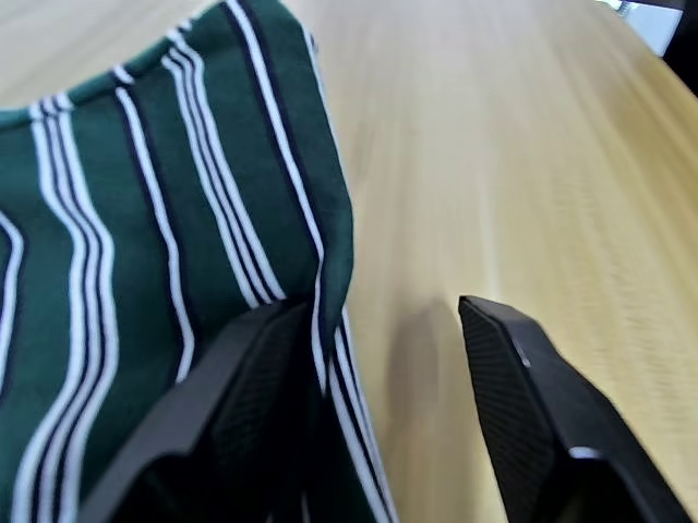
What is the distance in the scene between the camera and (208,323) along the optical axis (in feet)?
0.320

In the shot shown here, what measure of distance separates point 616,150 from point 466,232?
0.391 ft

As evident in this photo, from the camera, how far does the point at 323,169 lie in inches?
4.76

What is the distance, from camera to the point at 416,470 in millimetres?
85

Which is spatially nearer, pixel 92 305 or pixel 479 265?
pixel 92 305

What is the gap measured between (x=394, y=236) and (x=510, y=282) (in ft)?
0.153

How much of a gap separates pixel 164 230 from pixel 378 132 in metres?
0.106

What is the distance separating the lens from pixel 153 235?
10.7 cm

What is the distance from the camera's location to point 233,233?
10.8cm

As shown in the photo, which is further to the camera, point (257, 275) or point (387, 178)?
point (387, 178)

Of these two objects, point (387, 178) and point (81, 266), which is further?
point (387, 178)

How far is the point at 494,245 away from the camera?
0.133 m

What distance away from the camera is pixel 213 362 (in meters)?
0.064

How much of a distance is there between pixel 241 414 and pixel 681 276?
172 millimetres

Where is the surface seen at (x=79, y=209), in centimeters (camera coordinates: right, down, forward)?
(-9.2, -2.3, 11.1)

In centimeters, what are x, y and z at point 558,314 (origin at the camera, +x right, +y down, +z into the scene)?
(7.3, 1.2, 11.8)

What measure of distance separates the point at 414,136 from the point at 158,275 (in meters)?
0.130

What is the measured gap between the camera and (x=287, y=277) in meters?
0.104

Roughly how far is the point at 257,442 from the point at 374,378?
0.040 meters

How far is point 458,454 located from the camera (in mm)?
89

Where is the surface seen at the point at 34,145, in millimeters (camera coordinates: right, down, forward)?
(-117, -49, 120)
